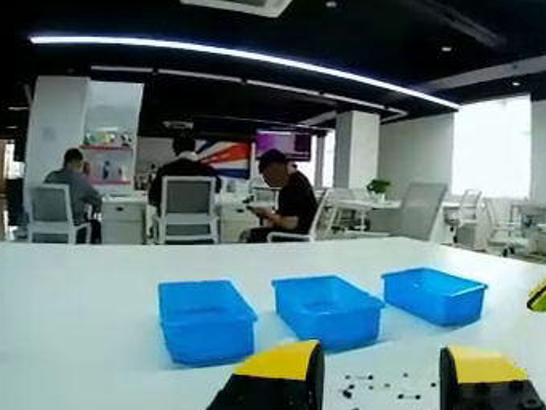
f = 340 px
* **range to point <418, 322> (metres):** 0.48
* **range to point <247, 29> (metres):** 3.23
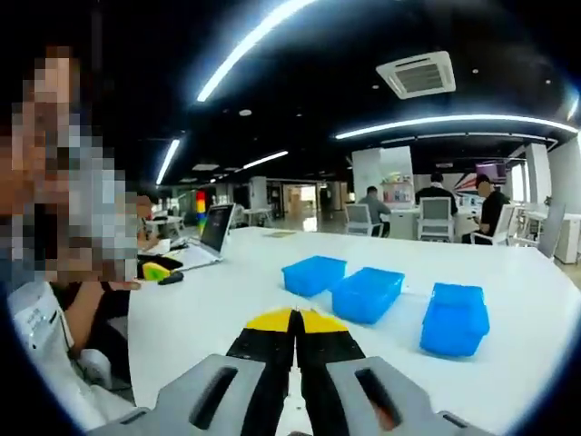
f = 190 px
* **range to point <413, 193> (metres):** 3.29
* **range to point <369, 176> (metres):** 4.38
